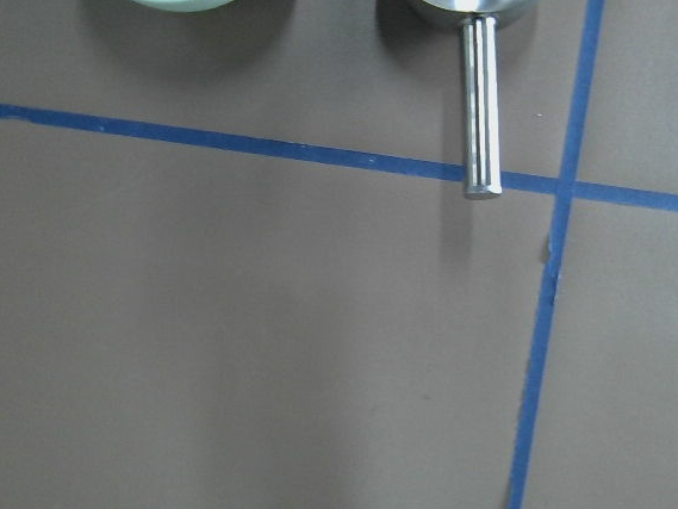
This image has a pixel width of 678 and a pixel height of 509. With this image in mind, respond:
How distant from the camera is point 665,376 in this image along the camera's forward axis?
1.076 ft

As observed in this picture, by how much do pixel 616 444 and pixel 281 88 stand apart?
0.978 ft

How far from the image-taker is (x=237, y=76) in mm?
343

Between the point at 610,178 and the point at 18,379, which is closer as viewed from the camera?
the point at 610,178

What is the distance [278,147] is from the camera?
342 mm

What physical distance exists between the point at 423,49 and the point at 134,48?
18.0 centimetres

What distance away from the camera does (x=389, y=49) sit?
1.105 feet

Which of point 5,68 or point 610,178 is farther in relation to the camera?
point 5,68

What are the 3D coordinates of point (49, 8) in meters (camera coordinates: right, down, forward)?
(-0.183, -0.155, 0.351)

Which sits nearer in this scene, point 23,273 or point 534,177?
point 534,177

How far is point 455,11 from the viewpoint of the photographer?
0.29 m

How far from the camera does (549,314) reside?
1.089ft

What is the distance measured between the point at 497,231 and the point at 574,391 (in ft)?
0.35

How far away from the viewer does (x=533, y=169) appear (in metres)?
0.33

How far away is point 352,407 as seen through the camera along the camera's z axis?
34.1 centimetres

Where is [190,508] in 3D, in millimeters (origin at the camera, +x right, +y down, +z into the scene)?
(-94, 160, 348)

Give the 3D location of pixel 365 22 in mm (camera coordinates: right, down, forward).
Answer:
(16, -143, 338)

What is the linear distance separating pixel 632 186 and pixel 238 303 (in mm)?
250

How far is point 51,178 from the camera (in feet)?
1.16

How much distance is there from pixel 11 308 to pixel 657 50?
1.412 feet

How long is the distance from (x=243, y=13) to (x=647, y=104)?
252 mm
